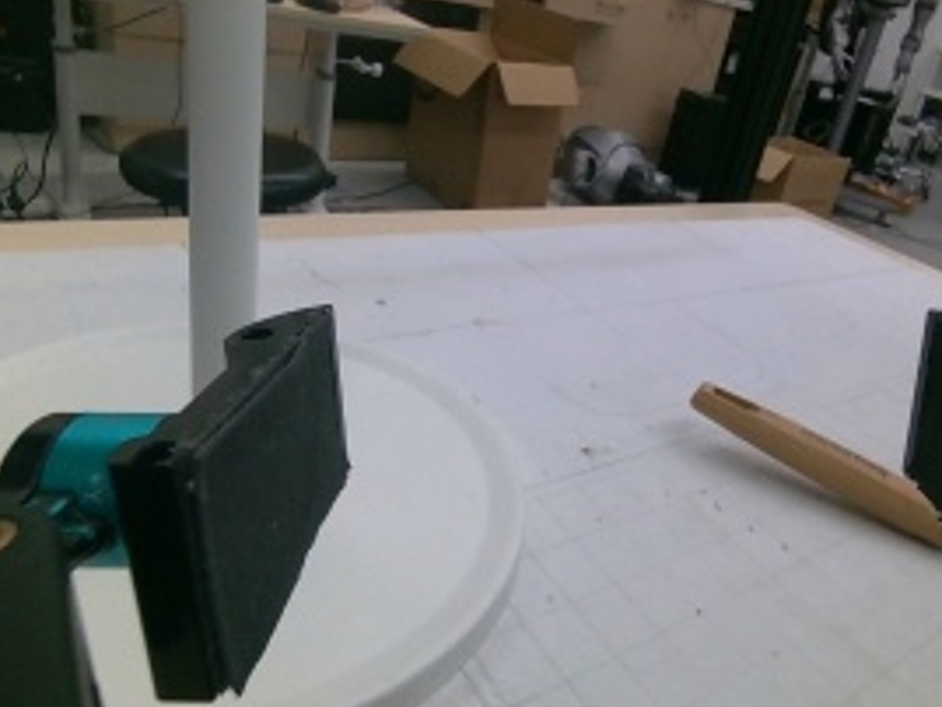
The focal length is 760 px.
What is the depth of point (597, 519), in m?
0.292
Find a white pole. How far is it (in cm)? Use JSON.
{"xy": [225, 197], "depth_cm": 20.6}
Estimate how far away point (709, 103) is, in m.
3.202
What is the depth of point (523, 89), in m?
2.237
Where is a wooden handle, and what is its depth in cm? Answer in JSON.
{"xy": [866, 481], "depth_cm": 32.1}
